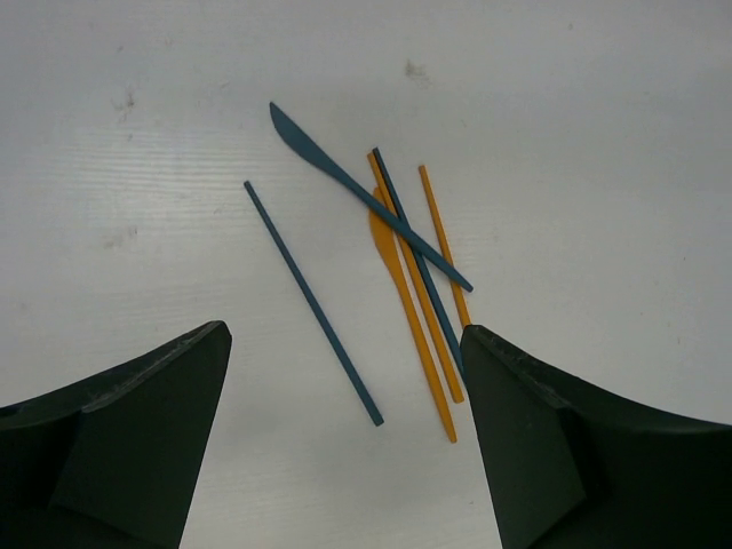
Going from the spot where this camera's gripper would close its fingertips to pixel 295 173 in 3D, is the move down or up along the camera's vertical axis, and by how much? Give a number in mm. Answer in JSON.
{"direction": "up", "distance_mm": 90}

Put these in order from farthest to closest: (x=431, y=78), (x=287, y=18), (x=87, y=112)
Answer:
(x=431, y=78)
(x=287, y=18)
(x=87, y=112)

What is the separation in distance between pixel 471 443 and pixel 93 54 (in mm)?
364

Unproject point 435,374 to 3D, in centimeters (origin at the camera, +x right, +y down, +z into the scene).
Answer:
(5.2, 6.6, 31.7)

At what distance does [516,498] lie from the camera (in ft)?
0.33

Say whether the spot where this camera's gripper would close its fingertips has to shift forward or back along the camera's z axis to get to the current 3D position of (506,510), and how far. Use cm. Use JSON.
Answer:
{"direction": "back", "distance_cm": 4.3}

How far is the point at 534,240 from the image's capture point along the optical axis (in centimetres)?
34.0

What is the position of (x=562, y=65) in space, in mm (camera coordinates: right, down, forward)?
(158, -170, 349)

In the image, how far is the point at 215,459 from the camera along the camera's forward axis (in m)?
0.29

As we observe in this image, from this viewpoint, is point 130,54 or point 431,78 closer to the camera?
point 130,54

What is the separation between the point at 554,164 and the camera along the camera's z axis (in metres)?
0.34

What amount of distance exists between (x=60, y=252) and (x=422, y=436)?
0.873 ft

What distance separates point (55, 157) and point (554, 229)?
34.6 cm

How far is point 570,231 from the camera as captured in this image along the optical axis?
13.64 inches

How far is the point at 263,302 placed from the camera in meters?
0.30

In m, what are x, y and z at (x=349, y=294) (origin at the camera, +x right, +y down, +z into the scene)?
(-0.008, 0.009, 0.309)

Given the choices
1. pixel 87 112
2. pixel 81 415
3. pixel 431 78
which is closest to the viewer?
pixel 81 415

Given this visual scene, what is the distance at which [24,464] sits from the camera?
61 mm

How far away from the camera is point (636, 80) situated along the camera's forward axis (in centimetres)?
36.3

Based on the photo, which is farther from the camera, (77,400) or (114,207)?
(114,207)

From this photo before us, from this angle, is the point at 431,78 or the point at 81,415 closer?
the point at 81,415

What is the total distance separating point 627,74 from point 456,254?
8.39 inches

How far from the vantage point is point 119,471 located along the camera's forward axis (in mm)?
84

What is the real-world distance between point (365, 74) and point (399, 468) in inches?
10.97

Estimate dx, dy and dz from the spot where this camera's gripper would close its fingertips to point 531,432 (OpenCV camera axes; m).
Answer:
(0.040, 0.014, -0.058)

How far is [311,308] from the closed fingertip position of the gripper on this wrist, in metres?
0.15
